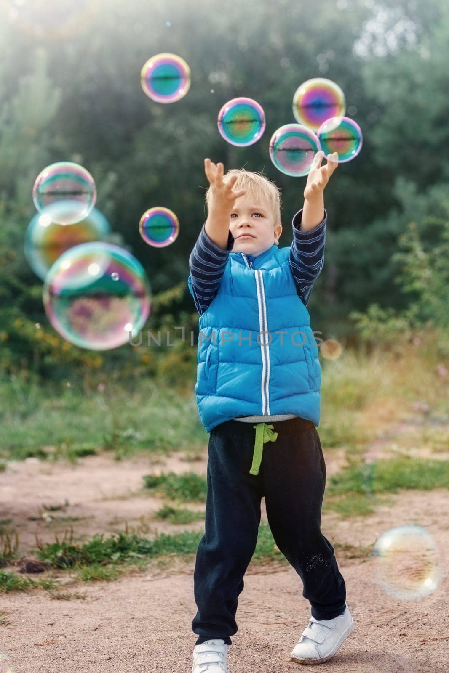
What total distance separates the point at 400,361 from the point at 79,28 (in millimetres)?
10023

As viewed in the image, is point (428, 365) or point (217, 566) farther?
point (428, 365)

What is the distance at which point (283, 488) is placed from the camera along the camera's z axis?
7.36 ft

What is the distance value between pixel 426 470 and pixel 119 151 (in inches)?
493

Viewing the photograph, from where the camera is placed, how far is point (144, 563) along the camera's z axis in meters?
3.41

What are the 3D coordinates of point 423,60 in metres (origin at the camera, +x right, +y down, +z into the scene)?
(3.86, -5.37, 14.53)

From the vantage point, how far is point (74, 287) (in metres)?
6.70

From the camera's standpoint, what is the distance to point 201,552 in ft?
7.48

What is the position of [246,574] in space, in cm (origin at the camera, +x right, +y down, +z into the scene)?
(10, 105, 330)

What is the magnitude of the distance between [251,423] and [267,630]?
34.2 inches

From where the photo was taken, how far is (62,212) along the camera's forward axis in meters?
4.83

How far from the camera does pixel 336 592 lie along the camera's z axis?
2.38 m

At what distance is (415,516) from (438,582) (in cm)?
110

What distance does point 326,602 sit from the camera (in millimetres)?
2375

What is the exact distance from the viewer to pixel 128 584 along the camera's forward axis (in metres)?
3.17

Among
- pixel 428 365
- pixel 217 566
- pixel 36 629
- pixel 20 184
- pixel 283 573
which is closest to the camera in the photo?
pixel 217 566

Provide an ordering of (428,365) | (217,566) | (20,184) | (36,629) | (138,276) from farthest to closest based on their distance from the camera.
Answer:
(20,184)
(428,365)
(138,276)
(36,629)
(217,566)

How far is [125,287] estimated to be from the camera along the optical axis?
5.81 meters

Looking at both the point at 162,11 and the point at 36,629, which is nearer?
the point at 36,629

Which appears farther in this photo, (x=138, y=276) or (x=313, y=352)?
(x=138, y=276)

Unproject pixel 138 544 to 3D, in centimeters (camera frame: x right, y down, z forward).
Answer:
(-41, 100, 359)

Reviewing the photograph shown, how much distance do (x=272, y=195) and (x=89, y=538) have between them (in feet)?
7.06

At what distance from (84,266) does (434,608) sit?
336 cm
